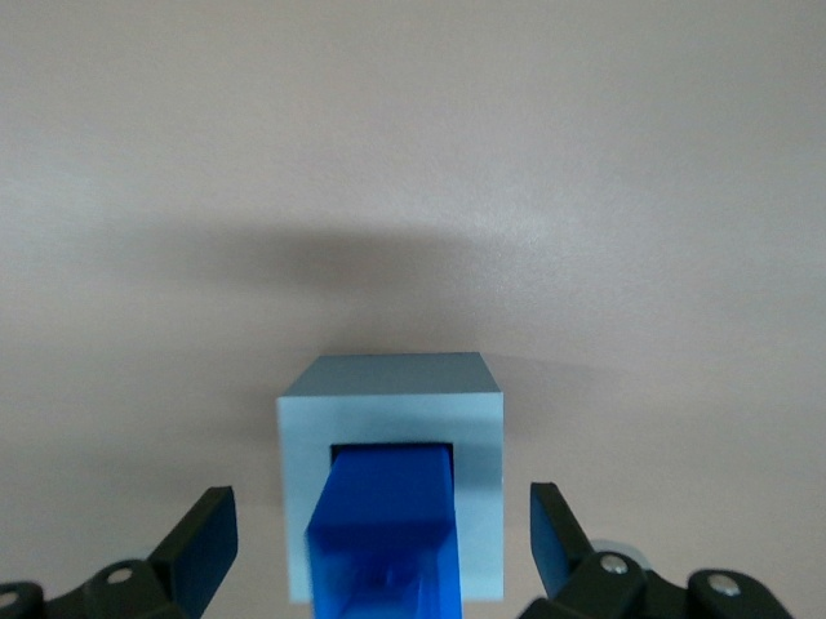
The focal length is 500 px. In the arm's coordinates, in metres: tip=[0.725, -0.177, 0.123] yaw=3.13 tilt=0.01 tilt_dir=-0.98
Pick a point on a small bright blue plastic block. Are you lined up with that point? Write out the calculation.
Small bright blue plastic block: at (382, 547)
Spot straight below the gripper: (397, 424)
Offset right in the picture ≈ -0.001 m
Offset up in the picture ≈ -0.013 m
Picture right, in the arm's axes = (cos(yaw), sin(yaw)) = (cos(3.13), sin(3.13)) = (-1.000, 0.012)
Picture up, in the arm's axes = (-sin(yaw), cos(yaw)) = (-0.012, -1.000)
Move = offset right × picture right + offset up × picture up = -0.001 × (-1.000, 0.012) + (-0.013) × (-0.012, -1.000) = (0.001, 0.013) m
New position = tip + move = (0.725, -0.177) + (0.001, 0.013) = (0.726, -0.164) m
Distance to move = √(0.001² + 0.013²) = 0.013 m
Lined up (within 0.02 m)? 0.013 < 0.02, so yes
